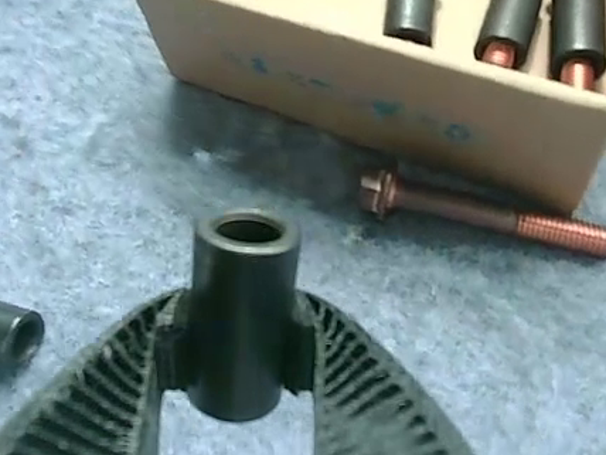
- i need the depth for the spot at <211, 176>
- 22.2 cm or so.
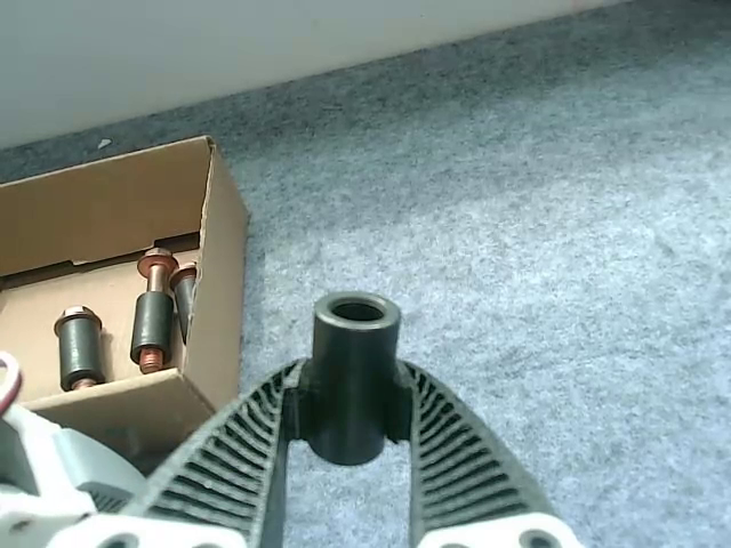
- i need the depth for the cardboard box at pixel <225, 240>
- 25.8 cm or so.
